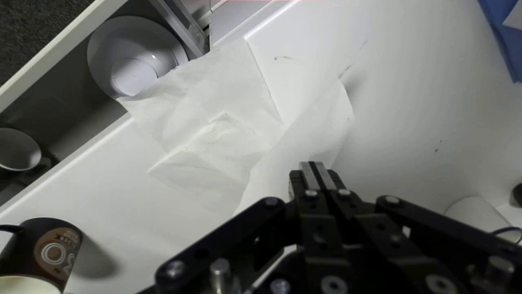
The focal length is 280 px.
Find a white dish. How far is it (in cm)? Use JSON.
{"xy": [107, 45], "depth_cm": 43.9}
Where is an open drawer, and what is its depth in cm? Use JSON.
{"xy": [49, 54], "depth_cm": 33.2}
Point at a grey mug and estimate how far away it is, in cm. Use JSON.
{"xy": [18, 149], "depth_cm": 51.8}
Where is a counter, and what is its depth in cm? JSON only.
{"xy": [102, 200], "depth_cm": 39.8}
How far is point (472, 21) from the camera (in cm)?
31.2
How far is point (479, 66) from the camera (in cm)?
35.0
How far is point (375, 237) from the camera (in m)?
0.091
